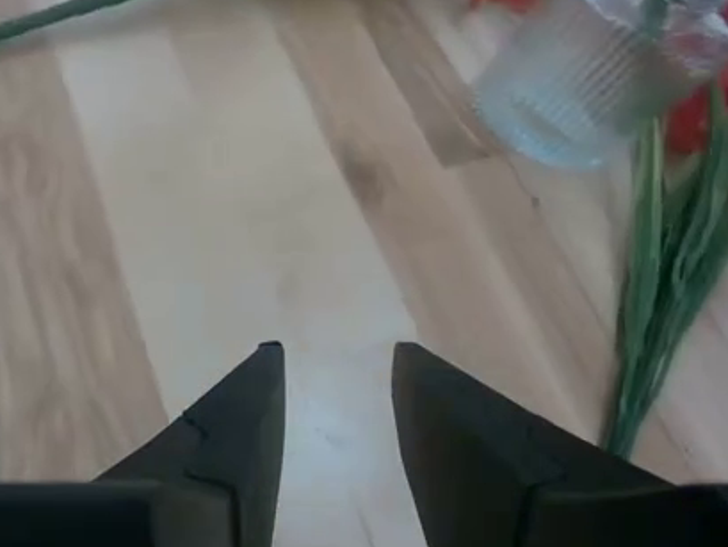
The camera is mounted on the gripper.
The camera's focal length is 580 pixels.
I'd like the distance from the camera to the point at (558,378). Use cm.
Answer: Approximately 21.5 centimetres.
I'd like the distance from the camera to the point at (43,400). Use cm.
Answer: 14.7 centimetres, roughly.
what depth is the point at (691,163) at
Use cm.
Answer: About 27.3 centimetres.
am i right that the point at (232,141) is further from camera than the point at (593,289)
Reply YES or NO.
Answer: NO
